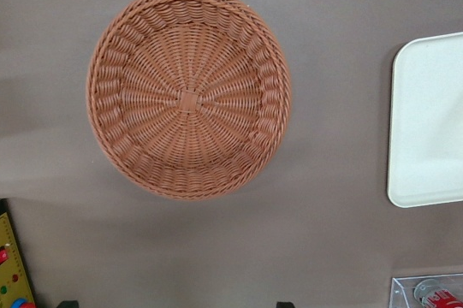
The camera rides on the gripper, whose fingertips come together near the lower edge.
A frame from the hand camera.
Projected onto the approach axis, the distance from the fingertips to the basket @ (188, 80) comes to 37.3 centimetres.
